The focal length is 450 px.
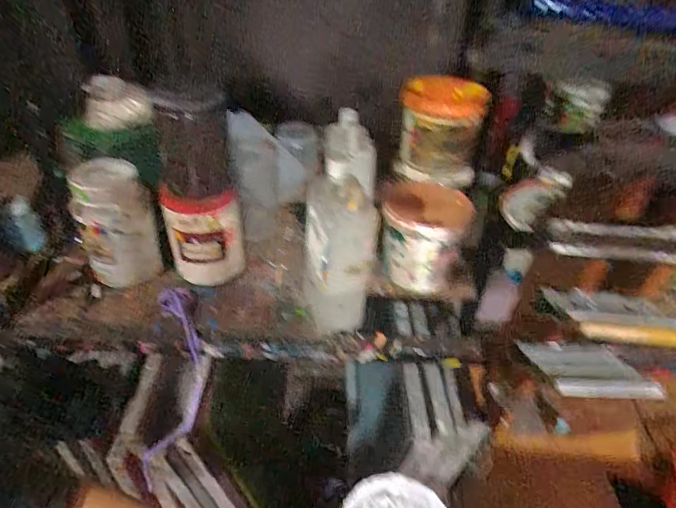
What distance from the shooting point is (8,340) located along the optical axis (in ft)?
1.993

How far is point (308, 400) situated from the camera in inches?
35.76

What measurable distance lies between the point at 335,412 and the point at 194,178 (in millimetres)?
540

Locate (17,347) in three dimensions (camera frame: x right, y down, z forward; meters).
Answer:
(-0.438, 0.127, 0.611)

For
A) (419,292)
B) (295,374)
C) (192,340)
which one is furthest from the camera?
(295,374)

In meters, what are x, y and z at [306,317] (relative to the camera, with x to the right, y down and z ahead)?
(-0.045, 0.092, 0.644)

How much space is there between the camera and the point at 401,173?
28.10 inches

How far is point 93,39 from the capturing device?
635 mm

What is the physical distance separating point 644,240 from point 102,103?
2.332ft

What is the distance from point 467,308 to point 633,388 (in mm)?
422

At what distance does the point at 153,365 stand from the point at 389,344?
344 mm

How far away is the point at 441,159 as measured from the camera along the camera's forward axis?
702 mm

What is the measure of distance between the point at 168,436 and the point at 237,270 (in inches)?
10.39

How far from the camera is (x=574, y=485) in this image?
1116 millimetres

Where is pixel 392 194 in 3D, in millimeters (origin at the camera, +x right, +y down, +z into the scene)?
(92, -101, 755)

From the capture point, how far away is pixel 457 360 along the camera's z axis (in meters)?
0.618

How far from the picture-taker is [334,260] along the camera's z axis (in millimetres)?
550

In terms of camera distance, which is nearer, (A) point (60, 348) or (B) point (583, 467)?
(A) point (60, 348)

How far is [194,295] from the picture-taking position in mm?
649

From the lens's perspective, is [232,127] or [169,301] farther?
[232,127]

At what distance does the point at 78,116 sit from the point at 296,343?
18.95 inches

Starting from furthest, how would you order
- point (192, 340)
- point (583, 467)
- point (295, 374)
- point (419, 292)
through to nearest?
point (583, 467)
point (295, 374)
point (419, 292)
point (192, 340)

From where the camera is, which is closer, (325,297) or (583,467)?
(325,297)
